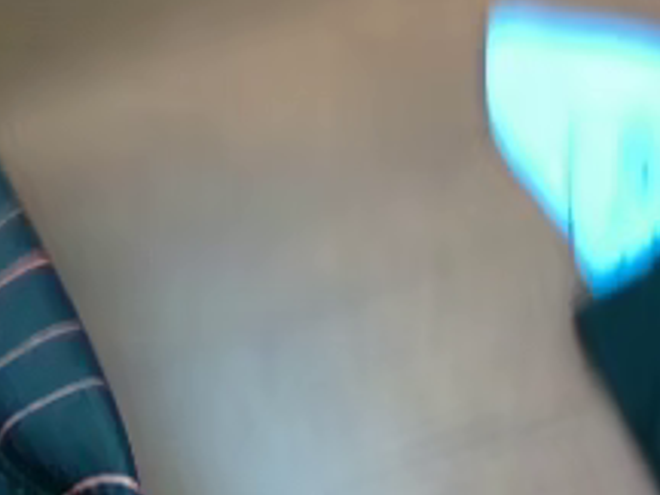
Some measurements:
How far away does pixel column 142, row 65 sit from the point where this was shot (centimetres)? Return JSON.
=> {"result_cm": 55.0}
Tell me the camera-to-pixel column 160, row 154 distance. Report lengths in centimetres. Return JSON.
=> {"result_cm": 53.2}
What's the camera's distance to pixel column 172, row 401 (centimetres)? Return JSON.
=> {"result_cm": 48.5}
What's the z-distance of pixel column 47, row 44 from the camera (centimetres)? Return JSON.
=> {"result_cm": 51.4}
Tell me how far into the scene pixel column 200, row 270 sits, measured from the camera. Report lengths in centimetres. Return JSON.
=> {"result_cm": 51.1}
